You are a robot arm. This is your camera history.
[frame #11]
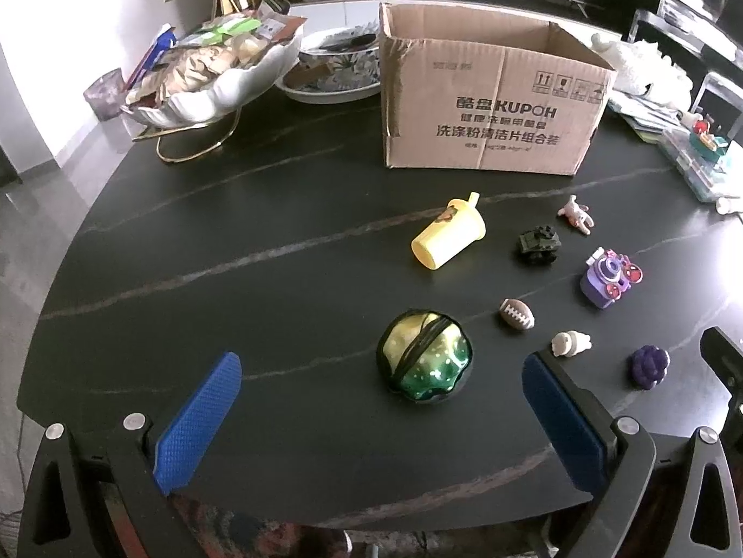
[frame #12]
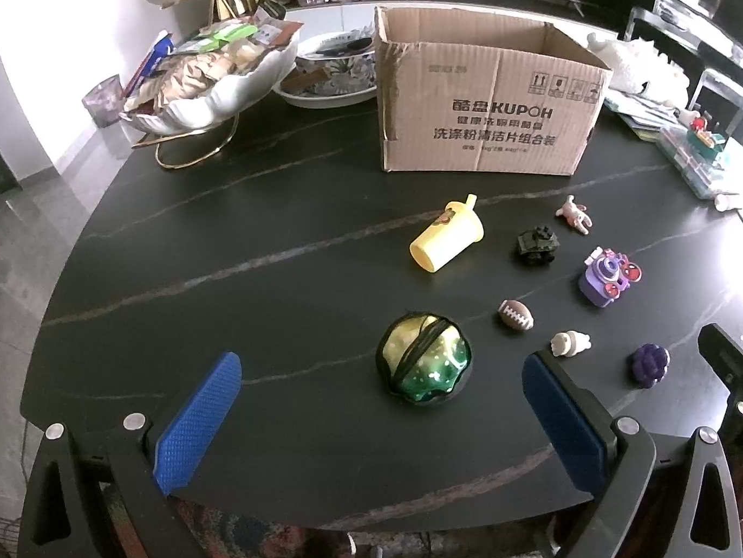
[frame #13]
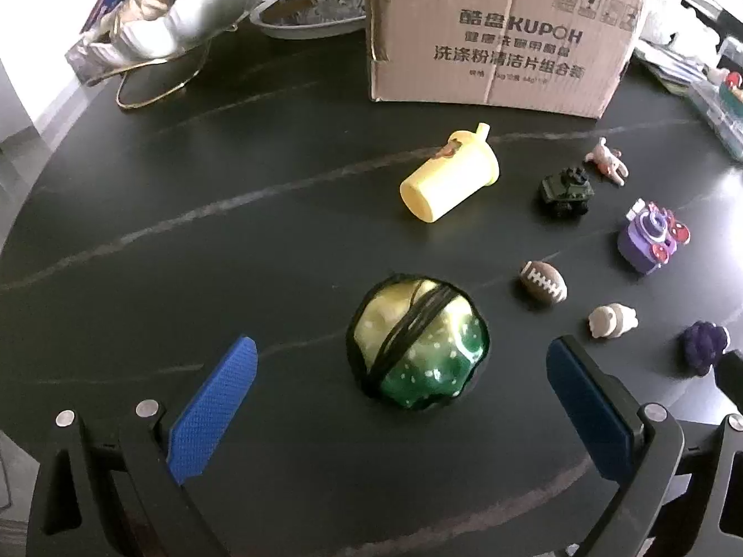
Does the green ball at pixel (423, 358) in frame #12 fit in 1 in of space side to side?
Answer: no
